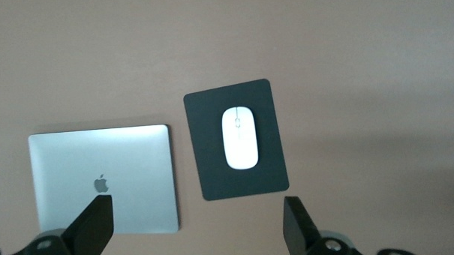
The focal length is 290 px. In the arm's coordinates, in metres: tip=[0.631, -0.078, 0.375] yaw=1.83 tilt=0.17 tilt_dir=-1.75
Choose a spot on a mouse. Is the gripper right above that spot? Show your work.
Mouse: pixel (239, 137)
Going straight down, the gripper lands at: (241, 133)
Error right in the picture ≈ -0.003 m
Error up in the picture ≈ -0.008 m
Picture right, in the arm's axes = (cos(yaw), sin(yaw)) = (cos(1.83), sin(1.83)) = (-0.256, 0.967)
Picture up, in the arm's axes = (-sin(yaw), cos(yaw)) = (-0.967, -0.256)
Move = error right · picture right + error up · picture up = -0.003 · (-0.256, 0.967) + (-0.008) · (-0.967, -0.256) = (0.009, -0.001) m
Target = tip + move = (0.631, -0.078) + (0.009, -0.001) = (0.640, -0.079) m
Length of the move = √(0.009² + (-0.001)²) = 0.009 m
Lined up (within 0.02 m)? 0.009 < 0.02, so yes
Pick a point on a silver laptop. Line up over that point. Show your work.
Silver laptop: pixel (124, 163)
Going straight down, the gripper lands at: (241, 133)
Error right in the picture ≈ -0.230 m
Error up in the picture ≈ -0.063 m
Picture right, in the arm's axes = (cos(yaw), sin(yaw)) = (cos(1.83), sin(1.83)) = (-0.256, 0.967)
Picture up, in the arm's axes = (-sin(yaw), cos(yaw)) = (-0.967, -0.256)
Move = error right · picture right + error up · picture up = -0.230 · (-0.256, 0.967) + (-0.063) · (-0.967, -0.256) = (0.120, -0.206) m
Target = tip + move = (0.631, -0.078) + (0.120, -0.206) = (0.751, -0.284) m
Length of the move = √(0.120² + (-0.206)²) = 0.238 m
Lined up already (within 0.02 m)? 0.238 ≥ 0.02, so no
